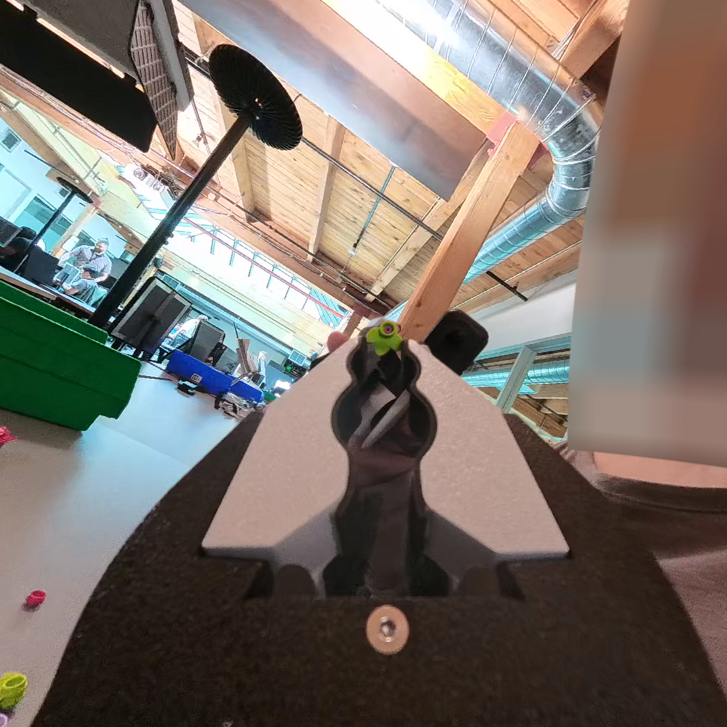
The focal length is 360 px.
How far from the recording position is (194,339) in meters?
2.740

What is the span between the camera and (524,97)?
5.543 feet

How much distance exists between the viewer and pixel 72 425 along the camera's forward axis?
43.3 centimetres

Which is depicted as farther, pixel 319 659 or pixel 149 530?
pixel 149 530

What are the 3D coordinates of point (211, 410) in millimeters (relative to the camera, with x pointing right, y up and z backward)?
(-522, -173, -1287)

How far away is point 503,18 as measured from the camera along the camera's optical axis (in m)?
1.599

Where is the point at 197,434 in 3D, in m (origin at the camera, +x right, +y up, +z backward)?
(-0.346, -0.154, -0.777)

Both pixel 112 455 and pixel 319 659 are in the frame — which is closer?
pixel 319 659

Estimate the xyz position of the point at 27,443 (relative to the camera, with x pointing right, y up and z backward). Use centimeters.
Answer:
(-30.7, -7.6, -34.8)

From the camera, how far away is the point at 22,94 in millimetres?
5418

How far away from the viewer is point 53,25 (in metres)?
0.517

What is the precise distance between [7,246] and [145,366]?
4.540m

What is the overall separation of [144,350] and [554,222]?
2370 mm

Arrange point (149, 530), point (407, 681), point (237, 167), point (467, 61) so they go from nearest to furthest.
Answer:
1. point (407, 681)
2. point (149, 530)
3. point (467, 61)
4. point (237, 167)

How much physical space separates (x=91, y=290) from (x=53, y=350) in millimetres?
5331

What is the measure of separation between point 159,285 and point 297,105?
3.027m

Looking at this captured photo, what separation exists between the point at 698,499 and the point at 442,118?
2503 millimetres

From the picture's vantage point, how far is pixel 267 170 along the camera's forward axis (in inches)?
203.60

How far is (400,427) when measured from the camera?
0.759ft

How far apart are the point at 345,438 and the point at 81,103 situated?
2.179ft

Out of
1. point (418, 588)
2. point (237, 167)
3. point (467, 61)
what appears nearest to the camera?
point (418, 588)

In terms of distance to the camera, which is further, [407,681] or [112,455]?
[112,455]

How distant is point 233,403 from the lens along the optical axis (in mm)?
1456
